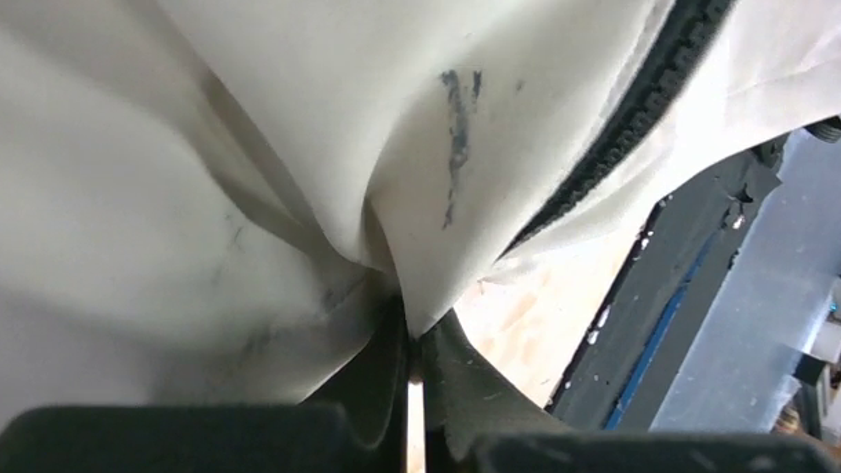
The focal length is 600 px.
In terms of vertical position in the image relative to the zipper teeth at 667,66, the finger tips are further down.
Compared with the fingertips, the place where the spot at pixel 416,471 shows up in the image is lower.
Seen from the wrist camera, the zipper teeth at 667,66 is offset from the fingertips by 6 centimetres right.
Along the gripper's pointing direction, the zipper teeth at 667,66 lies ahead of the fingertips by 4 centimetres.
